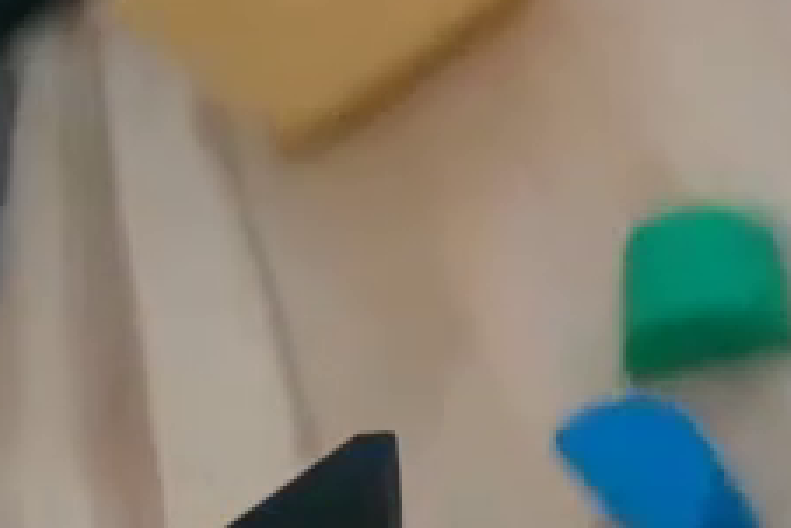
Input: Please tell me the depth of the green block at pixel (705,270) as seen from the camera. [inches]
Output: Approx. 9.2 inches.
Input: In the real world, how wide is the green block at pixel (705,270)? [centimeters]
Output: Approx. 3.5 centimeters.
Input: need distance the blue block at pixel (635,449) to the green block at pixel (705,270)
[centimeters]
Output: Approx. 4.9 centimeters.
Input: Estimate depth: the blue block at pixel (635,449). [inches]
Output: Approx. 8.0 inches.
